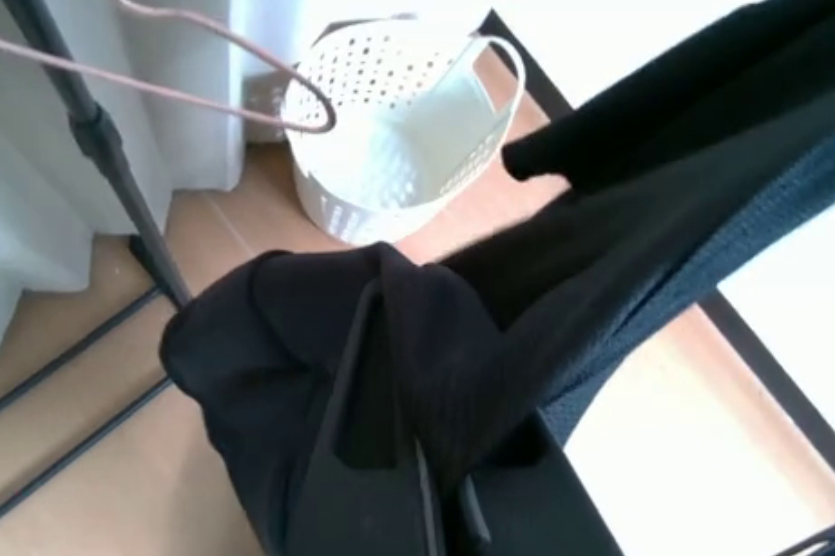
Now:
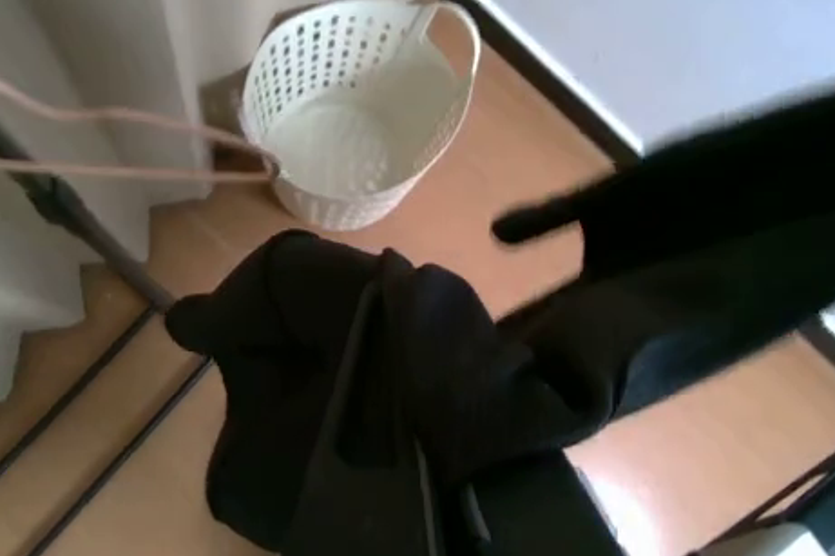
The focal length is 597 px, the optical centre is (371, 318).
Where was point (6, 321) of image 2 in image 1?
[10, 273]
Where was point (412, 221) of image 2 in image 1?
[429, 249]
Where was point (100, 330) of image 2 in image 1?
[101, 302]
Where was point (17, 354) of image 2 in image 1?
[14, 309]
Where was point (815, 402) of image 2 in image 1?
[803, 493]
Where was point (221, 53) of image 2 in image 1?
[273, 47]
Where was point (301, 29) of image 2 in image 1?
[352, 42]
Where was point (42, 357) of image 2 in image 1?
[37, 319]
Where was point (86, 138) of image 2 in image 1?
[127, 102]
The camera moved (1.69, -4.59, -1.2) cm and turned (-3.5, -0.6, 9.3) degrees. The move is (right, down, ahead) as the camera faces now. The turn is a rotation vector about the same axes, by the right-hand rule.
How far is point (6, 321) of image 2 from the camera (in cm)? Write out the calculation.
Same point in image 1: (10, 273)
Lens distortion: small
With the camera's turn undone = (10, 273) rotated by (3.5, 0.6, -9.3) degrees = (12, 295)
Parallax in y = 295 - 321 = -26 px
Pixels from centre = 295 - 318 = -23 px
Depth = (focal length * move down - pixels from centre * move ahead) / parallax = (597 * (-4.59) - (-23) * (-1.2)) / (-26) = (-2740.23 - 27.6) / (-26) = -2767.83 / (-26) = 106.5 cm
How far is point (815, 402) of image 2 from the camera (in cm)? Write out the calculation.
Same point in image 1: (803, 493)
Lens distortion: small
With the camera's turn undone = (803, 493) rotated by (3.5, 0.6, -9.3) degrees = (827, 384)
Parallax in y = 384 - 402 = -18 px
Pixels from centre = 384 - 318 = 66 px
Depth = (focal length * move down - pixels from centre * move ahead) / parallax = (597 * (-4.59) - 66 * (-1.2)) / (-18) = (-2740.23 - (-79.2)) / (-18) = -2661.03 / (-18) = 147.8 cm
